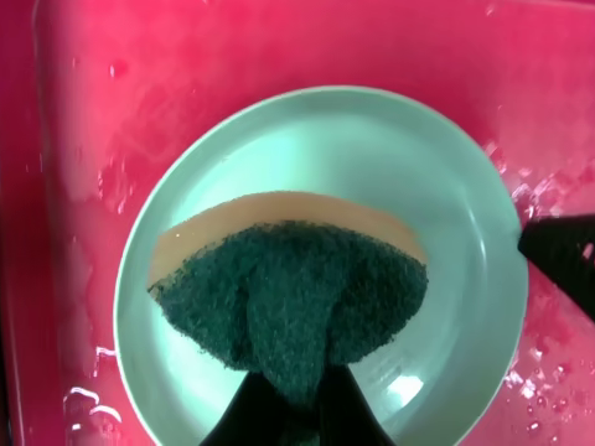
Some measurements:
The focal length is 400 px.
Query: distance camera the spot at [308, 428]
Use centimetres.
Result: 7.9 cm or so.
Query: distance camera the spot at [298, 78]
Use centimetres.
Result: 17.6 cm or so.
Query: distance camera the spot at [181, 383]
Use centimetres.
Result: 17.8 cm or so.
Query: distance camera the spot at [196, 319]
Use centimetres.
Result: 7.6 cm or so.
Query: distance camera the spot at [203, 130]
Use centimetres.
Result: 16.9 cm or so.
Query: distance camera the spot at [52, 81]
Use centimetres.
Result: 15.3 cm or so.
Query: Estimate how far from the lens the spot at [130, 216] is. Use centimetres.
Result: Maybe 16.6 cm.
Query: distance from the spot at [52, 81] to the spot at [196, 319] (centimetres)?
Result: It's about 12.9 cm.
